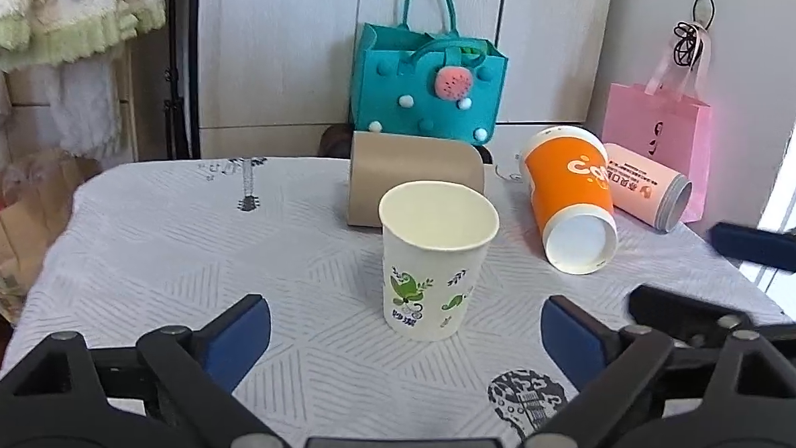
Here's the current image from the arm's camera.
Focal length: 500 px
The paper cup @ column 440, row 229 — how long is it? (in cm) Around 9.5 cm, longest side.
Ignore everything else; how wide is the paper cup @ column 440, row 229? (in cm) Looks like 5.4 cm.
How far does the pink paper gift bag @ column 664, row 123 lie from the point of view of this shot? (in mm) About 998 mm.
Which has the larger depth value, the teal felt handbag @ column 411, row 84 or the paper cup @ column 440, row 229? The teal felt handbag lies farther out.
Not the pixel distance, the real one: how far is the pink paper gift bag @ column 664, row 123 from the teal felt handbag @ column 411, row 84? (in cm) It's about 57.1 cm.
